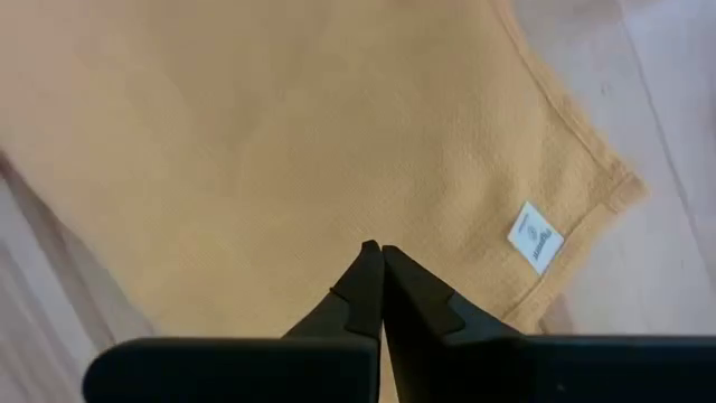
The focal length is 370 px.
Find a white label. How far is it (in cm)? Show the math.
Pixel: (535, 237)
Edges: (519, 252), (549, 223)
Apparent span = sqrt((549 - 519)**2 + (252 - 223)**2) = 42 px
Actual span ~ 2.3 cm
Distance from the camera = focal length * actual span / apparent span = 370 * 2.3 / 42 = 20.3 cm
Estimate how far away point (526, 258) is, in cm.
19.8
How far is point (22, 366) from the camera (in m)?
0.185
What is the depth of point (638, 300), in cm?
20.5
